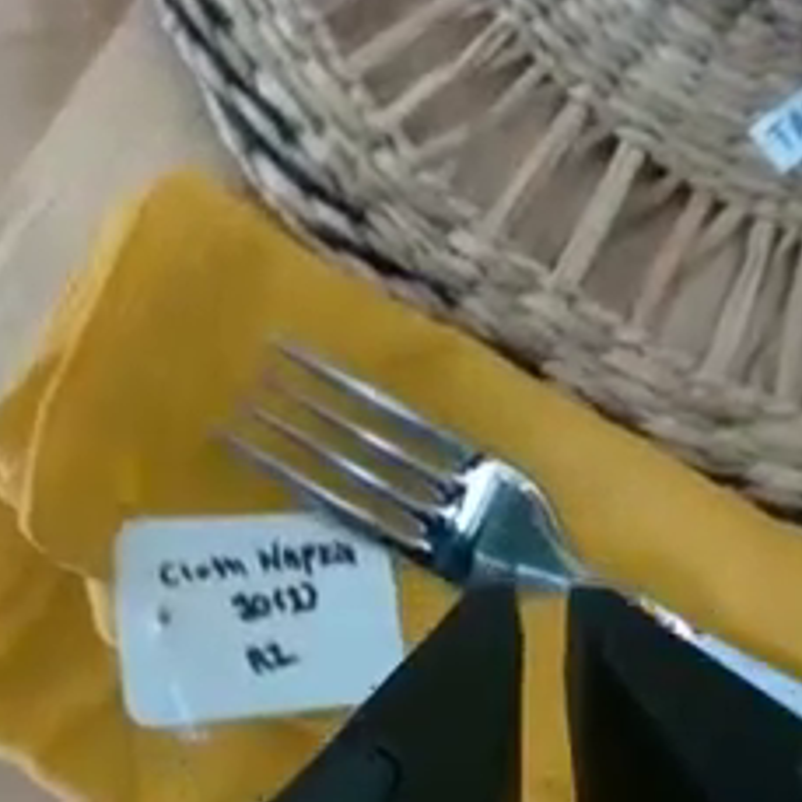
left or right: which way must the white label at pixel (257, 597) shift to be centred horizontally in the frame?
right
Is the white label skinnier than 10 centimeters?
Yes.
